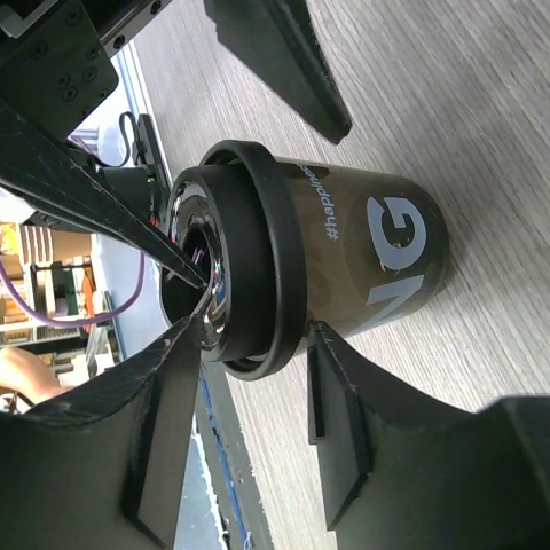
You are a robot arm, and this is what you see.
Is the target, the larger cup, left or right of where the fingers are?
right
